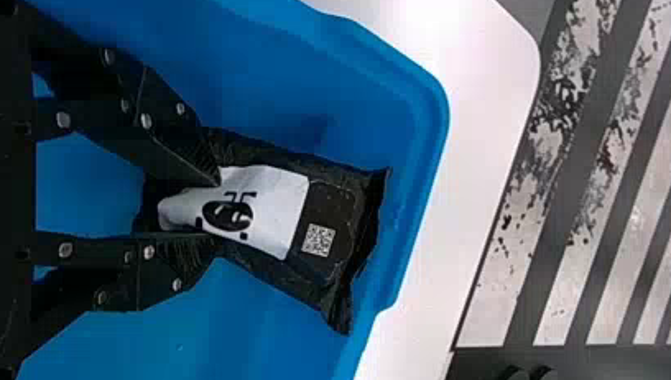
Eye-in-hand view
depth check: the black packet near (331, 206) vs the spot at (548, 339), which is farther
the spot at (548, 339)
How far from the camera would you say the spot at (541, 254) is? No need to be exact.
1.9 m
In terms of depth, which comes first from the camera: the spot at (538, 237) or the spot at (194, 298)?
the spot at (194, 298)
